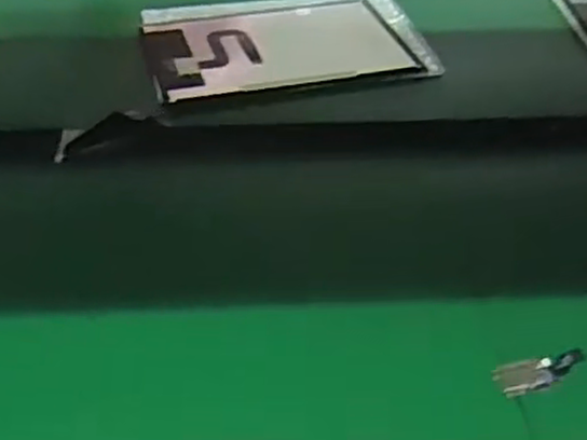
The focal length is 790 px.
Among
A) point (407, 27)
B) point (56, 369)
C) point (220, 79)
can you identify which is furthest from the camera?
point (407, 27)

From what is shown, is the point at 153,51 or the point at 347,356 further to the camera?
the point at 153,51

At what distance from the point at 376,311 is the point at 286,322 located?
0.242 ft

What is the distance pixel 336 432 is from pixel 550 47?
45.1cm

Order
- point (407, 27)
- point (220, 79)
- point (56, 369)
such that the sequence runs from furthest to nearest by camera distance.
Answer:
point (407, 27) > point (220, 79) > point (56, 369)

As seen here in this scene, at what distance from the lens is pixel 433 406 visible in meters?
0.600

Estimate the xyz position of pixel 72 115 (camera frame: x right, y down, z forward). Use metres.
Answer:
(-0.207, -0.098, 0.728)

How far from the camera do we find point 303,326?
0.643 metres

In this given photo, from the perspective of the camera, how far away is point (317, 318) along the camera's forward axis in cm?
64.2

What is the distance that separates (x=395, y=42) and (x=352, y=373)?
33.1 cm

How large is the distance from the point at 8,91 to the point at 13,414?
318mm

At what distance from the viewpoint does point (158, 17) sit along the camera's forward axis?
823 mm

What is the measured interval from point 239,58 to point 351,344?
303mm

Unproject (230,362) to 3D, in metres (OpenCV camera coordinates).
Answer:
(-0.052, 0.117, 0.638)

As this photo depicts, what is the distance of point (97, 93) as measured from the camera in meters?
0.728

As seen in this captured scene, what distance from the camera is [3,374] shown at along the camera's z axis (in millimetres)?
591

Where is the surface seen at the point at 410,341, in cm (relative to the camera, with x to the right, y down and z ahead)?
(9.1, 9.5, 61.9)

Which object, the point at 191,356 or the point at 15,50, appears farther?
the point at 15,50

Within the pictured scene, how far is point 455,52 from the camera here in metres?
0.794

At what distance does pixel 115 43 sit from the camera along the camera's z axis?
775 millimetres

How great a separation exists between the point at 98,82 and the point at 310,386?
0.345 meters

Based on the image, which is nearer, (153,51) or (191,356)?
(191,356)

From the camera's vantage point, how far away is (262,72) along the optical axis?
0.743 metres
